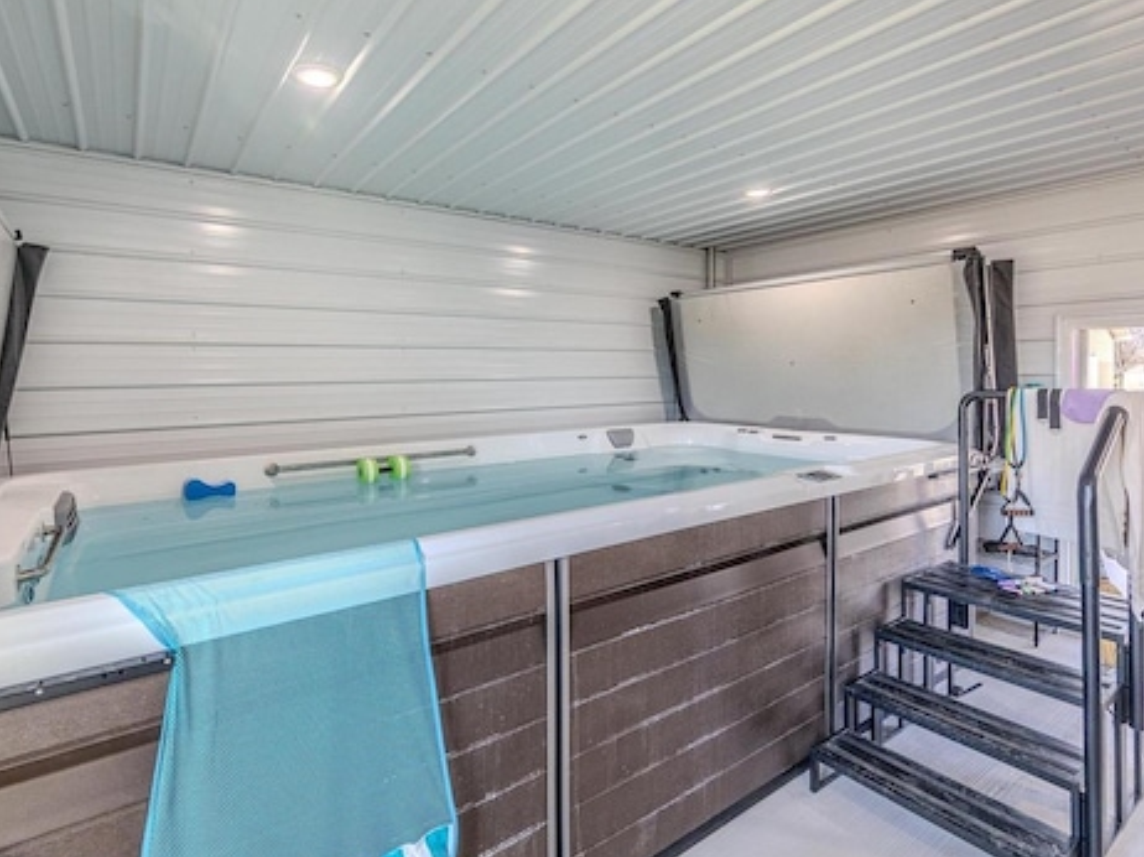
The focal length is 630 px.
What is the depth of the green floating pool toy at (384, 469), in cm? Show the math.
Endpoints: (355, 472), (413, 467)
Real size ≈ 29.8 cm
Apparent size = √((413 - 355)² + (472 - 467)²) = 58 px
Depth = focal length · real size / apparent size = 630 · 29.8 / 58 = 323.7 cm
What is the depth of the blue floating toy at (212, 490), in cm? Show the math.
Endpoints: (181, 490), (237, 490)
Real size ≈ 24.7 cm
Apparent size = 237 - 181 = 56 px
Depth = focal length · real size / apparent size = 630 · 24.7 / 56 = 277.9 cm
